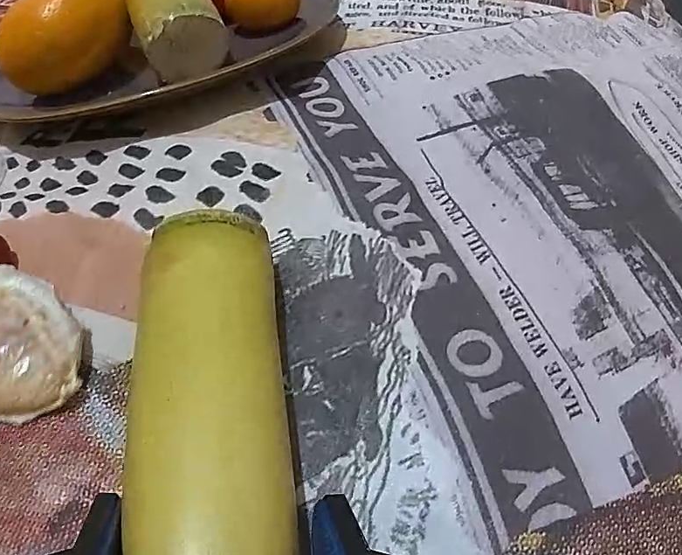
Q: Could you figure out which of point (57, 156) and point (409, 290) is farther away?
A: Point (57, 156)
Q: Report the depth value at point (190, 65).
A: Approx. 205 mm
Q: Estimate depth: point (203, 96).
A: Approx. 220 mm
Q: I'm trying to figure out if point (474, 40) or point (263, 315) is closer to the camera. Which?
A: Point (263, 315)
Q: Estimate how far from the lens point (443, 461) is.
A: Approx. 124 mm
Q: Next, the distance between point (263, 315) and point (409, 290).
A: Approx. 51 mm
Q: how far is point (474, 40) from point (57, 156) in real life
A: Approx. 204 mm
